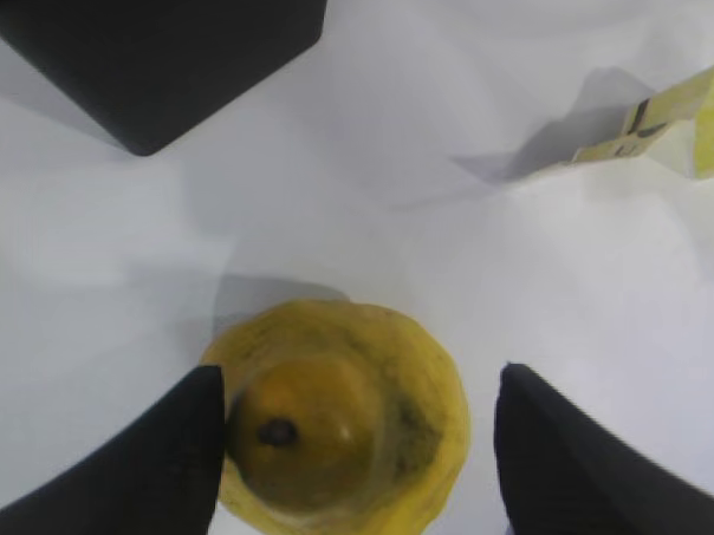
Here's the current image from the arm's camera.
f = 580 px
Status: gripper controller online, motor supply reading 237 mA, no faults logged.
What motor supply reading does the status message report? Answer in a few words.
237 mA
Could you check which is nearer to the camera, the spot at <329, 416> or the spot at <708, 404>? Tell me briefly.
It looks like the spot at <329, 416> is nearer.
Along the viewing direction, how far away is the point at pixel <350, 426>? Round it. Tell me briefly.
Estimated at 11 centimetres.
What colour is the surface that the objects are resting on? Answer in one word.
White
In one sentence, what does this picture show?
A rounded yellow object sits between two dark, blurry gripper fingers on a white surface, with a black object and part of a yellowish item near the top.
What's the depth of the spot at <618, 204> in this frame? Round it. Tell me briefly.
Roughly 20 centimetres from the viewpoint.
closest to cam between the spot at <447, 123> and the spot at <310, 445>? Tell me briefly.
The spot at <310, 445> is in front.
